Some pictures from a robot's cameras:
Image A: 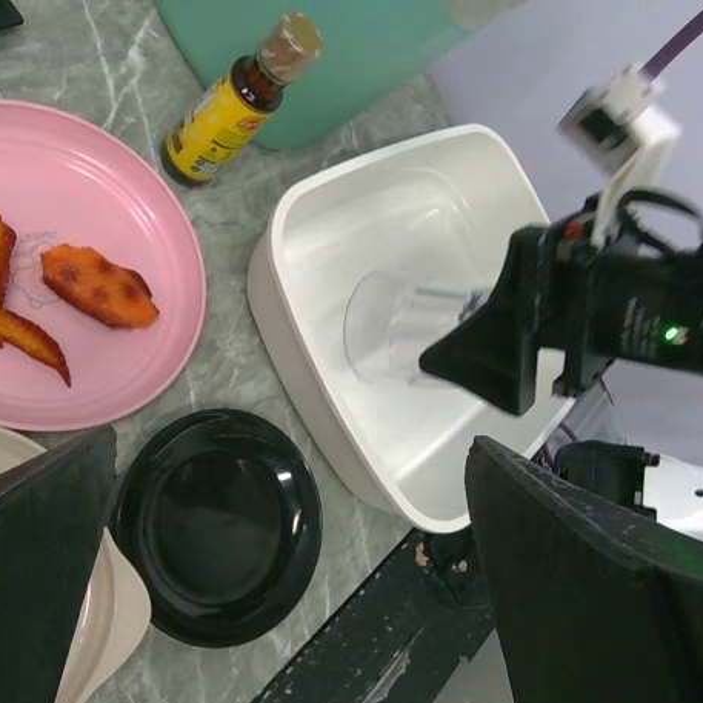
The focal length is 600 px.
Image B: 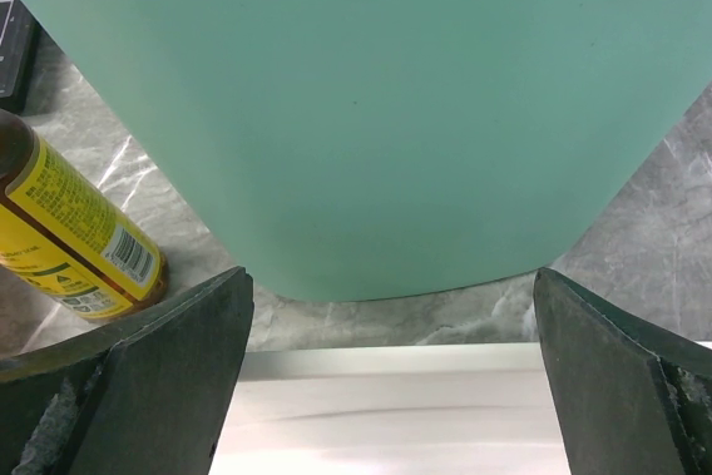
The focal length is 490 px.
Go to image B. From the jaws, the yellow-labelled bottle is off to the left as seen in the photo.
